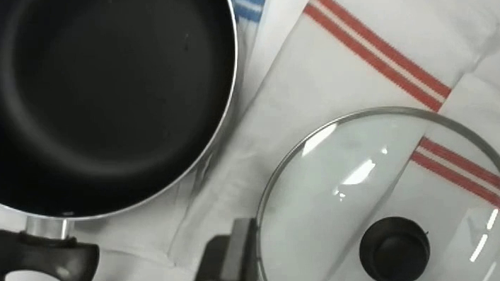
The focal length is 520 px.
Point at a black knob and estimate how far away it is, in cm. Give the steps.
Location: (394, 250)
Endpoints: (360, 253), (429, 248)
Size in pixels = sqrt((429 - 360)^2 + (253 - 248)^2) = 69 px
Physical size: about 5.9 cm
Depth = focal length * physical size / size in pixels = 520 * 5.9 / 69 = 44.5 cm
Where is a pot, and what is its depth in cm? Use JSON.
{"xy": [64, 53], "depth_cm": 46.4}
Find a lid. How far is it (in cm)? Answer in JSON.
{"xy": [394, 214], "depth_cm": 48.2}
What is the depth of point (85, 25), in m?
0.462
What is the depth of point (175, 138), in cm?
47.0
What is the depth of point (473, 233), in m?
0.483
